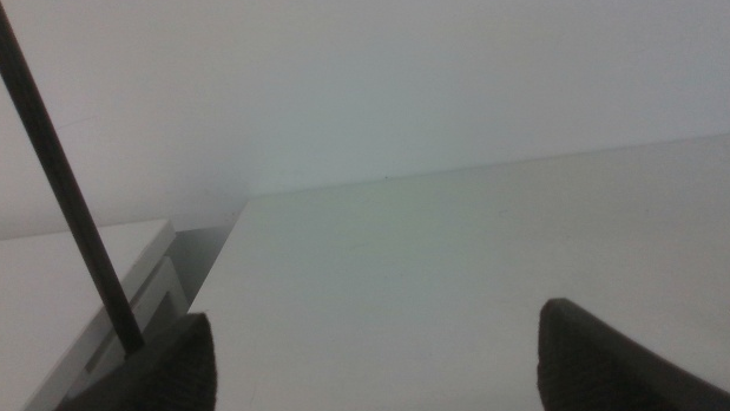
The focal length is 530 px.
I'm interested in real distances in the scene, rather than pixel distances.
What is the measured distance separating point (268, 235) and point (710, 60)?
1.706 feet

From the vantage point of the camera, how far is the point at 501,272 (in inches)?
17.63

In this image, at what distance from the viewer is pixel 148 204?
0.711 m

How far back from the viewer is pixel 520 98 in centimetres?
61.4

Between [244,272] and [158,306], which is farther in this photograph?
[158,306]

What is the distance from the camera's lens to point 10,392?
0.409m

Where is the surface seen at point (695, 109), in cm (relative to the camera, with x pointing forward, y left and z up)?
(60.6, -37.5, 10.9)

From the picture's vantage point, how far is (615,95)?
1.985 ft

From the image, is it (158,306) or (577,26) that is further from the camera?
(158,306)

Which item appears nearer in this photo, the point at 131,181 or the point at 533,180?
the point at 533,180

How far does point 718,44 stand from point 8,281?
0.812 meters

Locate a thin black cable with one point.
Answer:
[58, 182]

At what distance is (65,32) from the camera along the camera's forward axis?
2.002 feet

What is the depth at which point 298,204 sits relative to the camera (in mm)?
656

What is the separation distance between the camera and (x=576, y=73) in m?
0.597

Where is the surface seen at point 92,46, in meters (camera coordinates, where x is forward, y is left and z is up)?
(0.617, 0.311, 0.181)

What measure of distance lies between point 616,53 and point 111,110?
586 millimetres

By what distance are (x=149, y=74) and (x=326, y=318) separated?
1.251 feet
